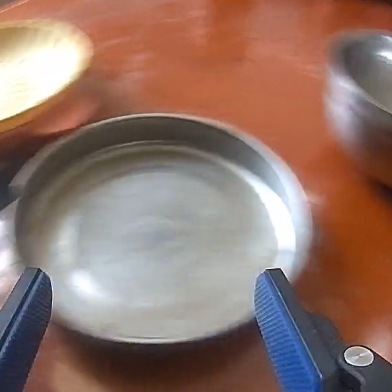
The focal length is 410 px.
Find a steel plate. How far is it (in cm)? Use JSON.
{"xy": [157, 226], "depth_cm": 19.5}
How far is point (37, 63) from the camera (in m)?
0.298
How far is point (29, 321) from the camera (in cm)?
9.5
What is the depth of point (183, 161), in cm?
22.0
